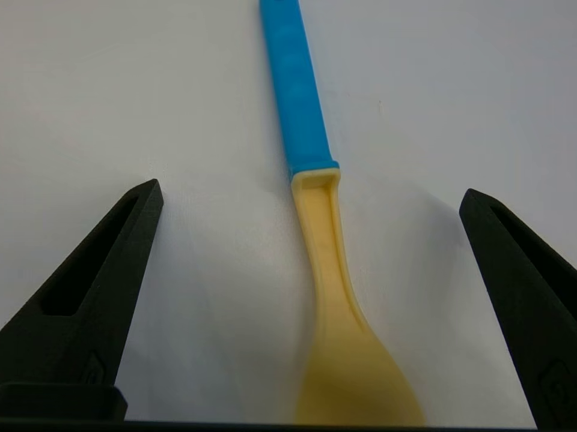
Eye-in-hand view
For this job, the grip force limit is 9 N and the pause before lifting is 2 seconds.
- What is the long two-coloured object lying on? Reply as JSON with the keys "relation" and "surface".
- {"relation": "on", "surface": "plain whitish surface"}
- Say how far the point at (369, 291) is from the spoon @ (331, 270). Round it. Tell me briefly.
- approx 2 cm
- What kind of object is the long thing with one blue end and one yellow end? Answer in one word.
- Utensil
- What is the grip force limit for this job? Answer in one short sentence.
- The grip force limit is 9 N.
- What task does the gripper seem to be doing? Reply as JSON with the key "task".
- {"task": "reaching to pick up the blue and yellow utensil"}
